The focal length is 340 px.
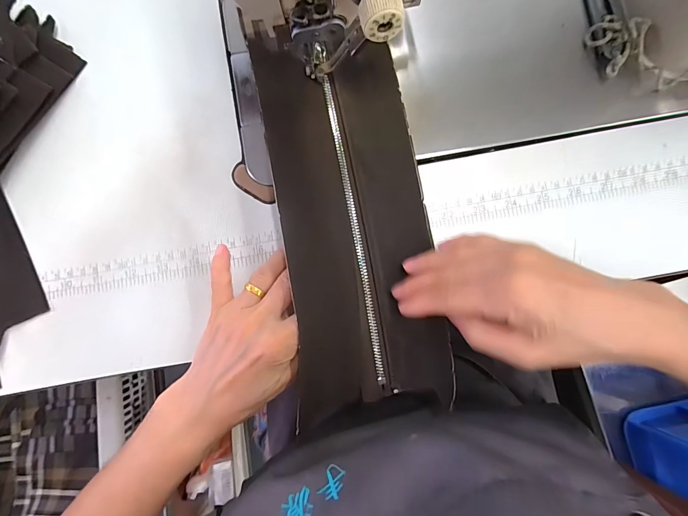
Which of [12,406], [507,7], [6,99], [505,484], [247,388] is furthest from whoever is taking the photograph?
[507,7]

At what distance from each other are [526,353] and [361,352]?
0.112 metres

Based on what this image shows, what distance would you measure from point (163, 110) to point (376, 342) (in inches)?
10.06

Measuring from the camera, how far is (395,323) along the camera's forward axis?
26.0 cm

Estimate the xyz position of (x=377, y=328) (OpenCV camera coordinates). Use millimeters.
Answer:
(25, 54, 261)

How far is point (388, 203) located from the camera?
264 millimetres

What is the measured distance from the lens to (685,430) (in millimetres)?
429

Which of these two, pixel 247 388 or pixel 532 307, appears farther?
pixel 247 388

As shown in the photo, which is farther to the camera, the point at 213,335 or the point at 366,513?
the point at 213,335

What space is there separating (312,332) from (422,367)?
94mm

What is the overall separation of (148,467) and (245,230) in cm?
17.1

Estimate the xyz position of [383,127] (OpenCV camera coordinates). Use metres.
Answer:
(0.032, -0.104, 0.274)

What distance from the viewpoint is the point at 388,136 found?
0.897 feet

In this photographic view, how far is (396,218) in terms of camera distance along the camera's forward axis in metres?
0.263

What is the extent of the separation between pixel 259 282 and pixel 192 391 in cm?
8.5

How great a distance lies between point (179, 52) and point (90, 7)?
0.305ft

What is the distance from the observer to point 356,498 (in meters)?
0.186

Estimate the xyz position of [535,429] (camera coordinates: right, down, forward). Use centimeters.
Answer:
(12.7, 11.4, 22.8)

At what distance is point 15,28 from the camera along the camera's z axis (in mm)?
271

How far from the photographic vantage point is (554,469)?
188mm

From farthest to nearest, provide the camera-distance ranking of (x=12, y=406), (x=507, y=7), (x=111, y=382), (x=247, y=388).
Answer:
(x=507, y=7) → (x=12, y=406) → (x=111, y=382) → (x=247, y=388)

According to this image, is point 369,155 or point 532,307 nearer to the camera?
point 532,307

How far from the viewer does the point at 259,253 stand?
0.271 m
